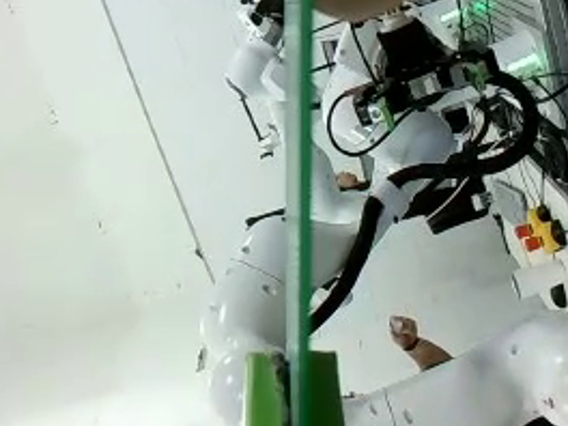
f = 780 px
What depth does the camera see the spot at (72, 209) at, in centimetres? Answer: 550.7 centimetres.
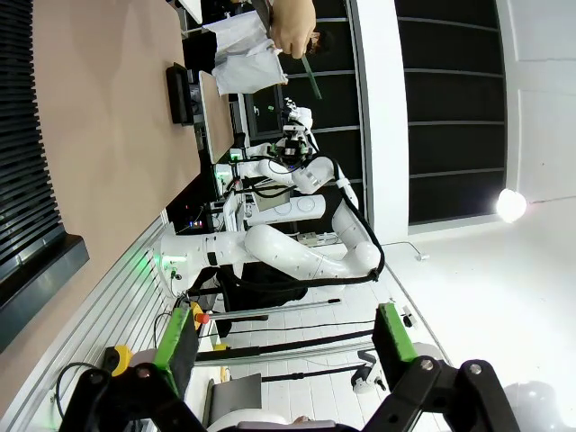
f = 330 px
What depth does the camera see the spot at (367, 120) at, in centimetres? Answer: 459.4 centimetres.
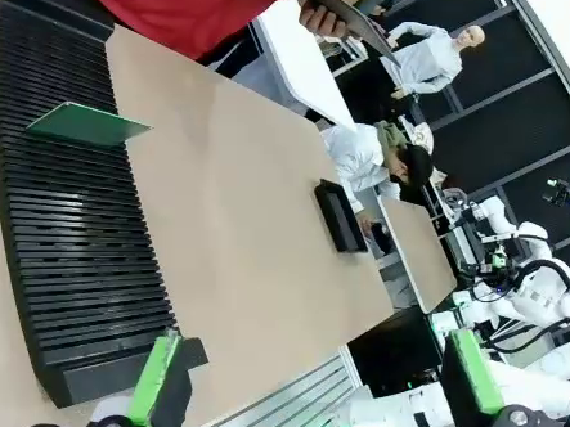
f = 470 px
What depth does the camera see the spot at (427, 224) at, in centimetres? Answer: 294.1 centimetres.
